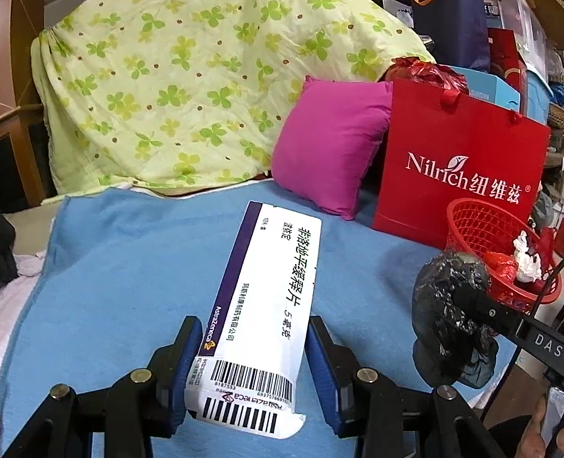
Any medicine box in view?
yes

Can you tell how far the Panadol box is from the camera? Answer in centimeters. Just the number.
no Panadol box in view

